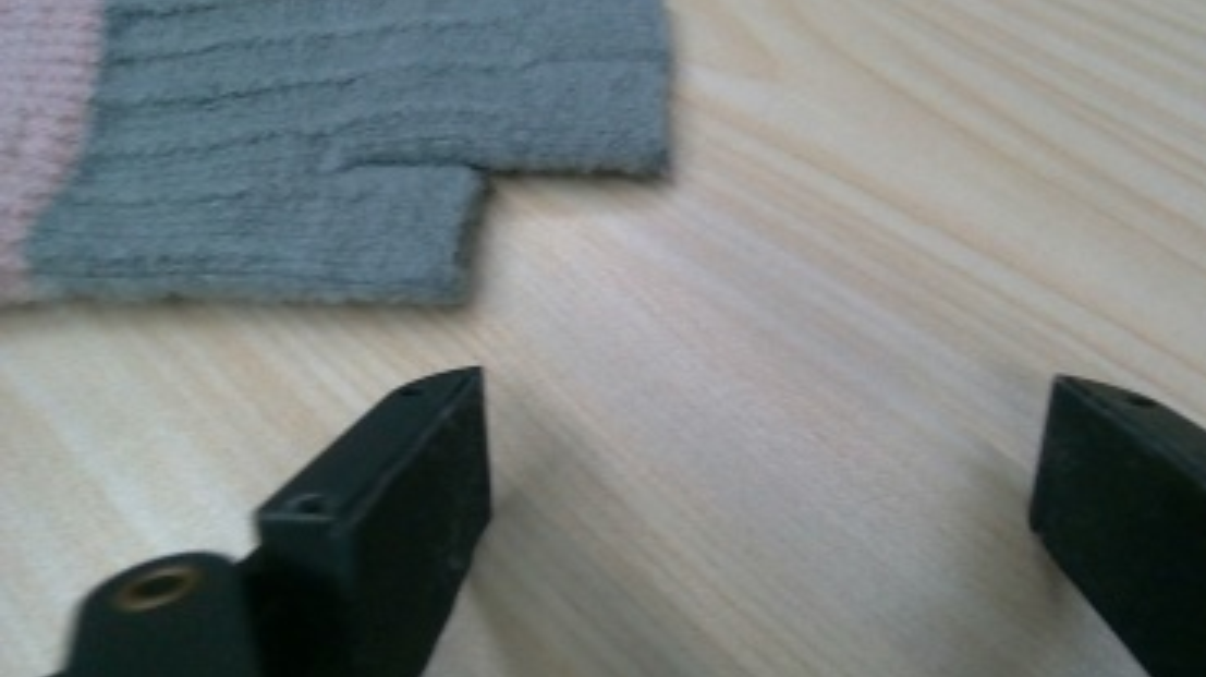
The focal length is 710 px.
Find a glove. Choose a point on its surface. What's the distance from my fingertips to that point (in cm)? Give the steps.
Where the fingertips would meet: pixel (748, 397), depth ≈ 11.2 cm
Glove: pixel (318, 89), depth ≈ 12.6 cm
Forward = object depth − fingertip depth = 12.6 − 11.2 = 1.4 cm
Right of the fingertips ≈ -7.5 cm
Down from the fingertips ≈ -5.4 cm
Distance = √(forward² + right² + down²) = √(1.4² + (-7.5)² + (-5.4)²) = 9.3 cm
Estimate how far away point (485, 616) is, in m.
0.096
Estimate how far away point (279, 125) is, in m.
0.123
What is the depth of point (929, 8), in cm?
15.0
